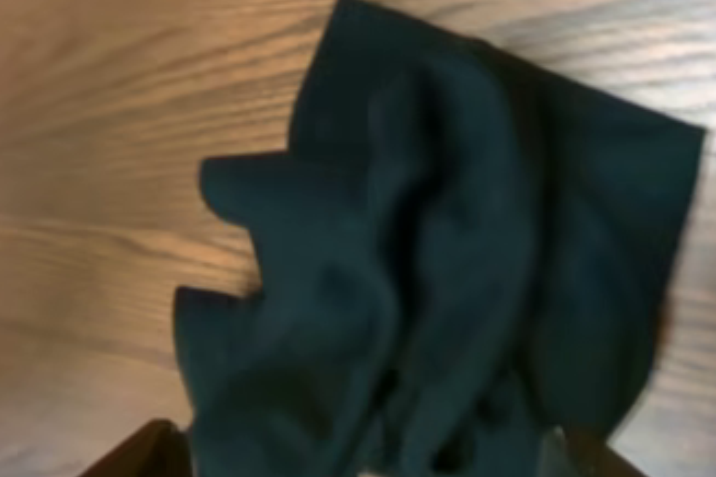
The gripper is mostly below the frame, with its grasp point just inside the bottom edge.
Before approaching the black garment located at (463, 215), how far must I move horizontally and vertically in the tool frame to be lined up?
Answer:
Right 4.0 cm; down 5.4 cm.
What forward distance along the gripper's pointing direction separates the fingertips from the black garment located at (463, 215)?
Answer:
Roughly 18.7 cm.
